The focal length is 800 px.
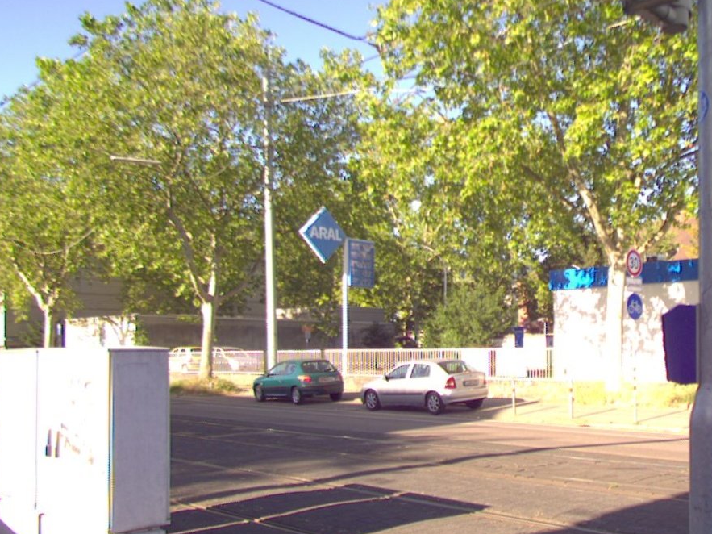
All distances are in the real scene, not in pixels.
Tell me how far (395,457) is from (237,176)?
81.4ft

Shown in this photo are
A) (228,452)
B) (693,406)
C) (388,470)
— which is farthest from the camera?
(693,406)

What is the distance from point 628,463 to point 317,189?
1117 inches

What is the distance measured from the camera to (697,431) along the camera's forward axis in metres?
15.0

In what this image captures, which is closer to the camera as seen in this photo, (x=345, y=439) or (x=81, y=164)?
(x=345, y=439)

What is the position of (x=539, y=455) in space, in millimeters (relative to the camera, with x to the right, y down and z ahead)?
(2468, 2461, 10450)

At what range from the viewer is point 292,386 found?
26319mm

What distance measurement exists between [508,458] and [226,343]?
42489 millimetres

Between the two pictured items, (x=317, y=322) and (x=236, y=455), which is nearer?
(x=236, y=455)

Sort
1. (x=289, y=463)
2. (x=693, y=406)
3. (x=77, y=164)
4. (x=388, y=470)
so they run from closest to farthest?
(x=388, y=470) < (x=289, y=463) < (x=693, y=406) < (x=77, y=164)

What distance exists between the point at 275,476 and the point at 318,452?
6.94 feet

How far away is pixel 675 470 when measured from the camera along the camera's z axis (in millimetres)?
8650

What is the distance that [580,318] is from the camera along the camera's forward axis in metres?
27.3

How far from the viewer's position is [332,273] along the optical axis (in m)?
54.6

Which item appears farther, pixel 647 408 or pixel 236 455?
pixel 647 408

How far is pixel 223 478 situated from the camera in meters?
9.33

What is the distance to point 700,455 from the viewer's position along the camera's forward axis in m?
10.1

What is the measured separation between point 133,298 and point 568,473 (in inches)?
2586

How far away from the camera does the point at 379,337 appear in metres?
55.2

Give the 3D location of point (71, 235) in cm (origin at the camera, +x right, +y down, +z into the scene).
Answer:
(-1212, -119, 3839)

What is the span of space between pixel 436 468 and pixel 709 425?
8884mm

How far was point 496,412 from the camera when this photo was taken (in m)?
20.8

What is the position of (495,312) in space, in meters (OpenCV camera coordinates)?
(5.71, 1.78, 32.42)
